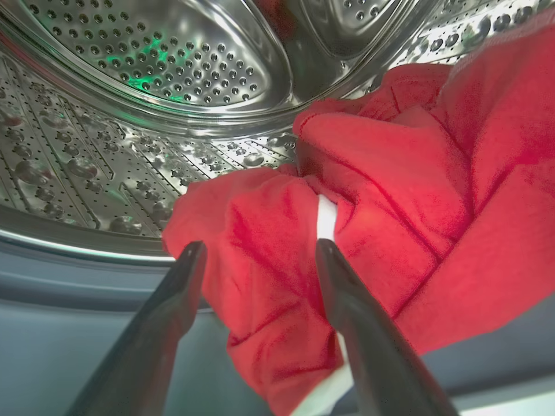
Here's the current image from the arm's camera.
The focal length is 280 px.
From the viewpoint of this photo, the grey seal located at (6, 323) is 10.3cm away.
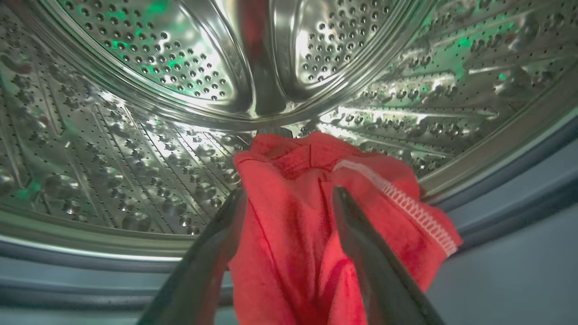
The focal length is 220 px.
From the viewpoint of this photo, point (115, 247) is 13.7cm away.
